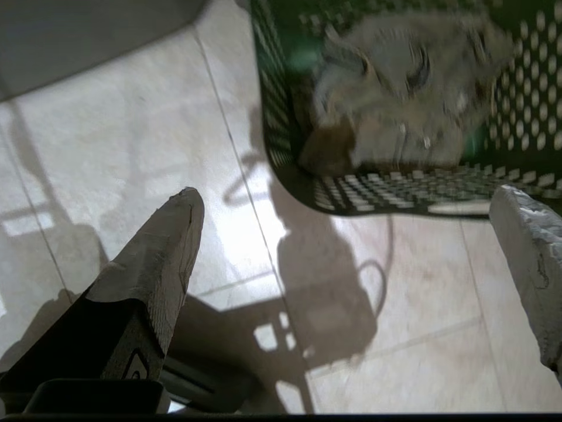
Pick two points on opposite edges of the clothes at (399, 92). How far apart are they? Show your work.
Real size ≈ 27.1 cm
Edges: (311, 95), (492, 89)
Size in pixels = √((492 − 311)² + (95 − 89)²) = 181 px
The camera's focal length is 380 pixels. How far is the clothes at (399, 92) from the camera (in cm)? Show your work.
Distance from the camera = focal length × real size / size in pixels = 380 × 27.1 / 181 = 56.9 cm
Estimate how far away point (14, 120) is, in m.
0.582
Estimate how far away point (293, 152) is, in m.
0.597
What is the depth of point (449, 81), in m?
0.557
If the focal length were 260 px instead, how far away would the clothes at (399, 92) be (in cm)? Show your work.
Distance from the camera = focal length × real size / size in pixels = 260 × 27.1 / 181 = 38.9 cm
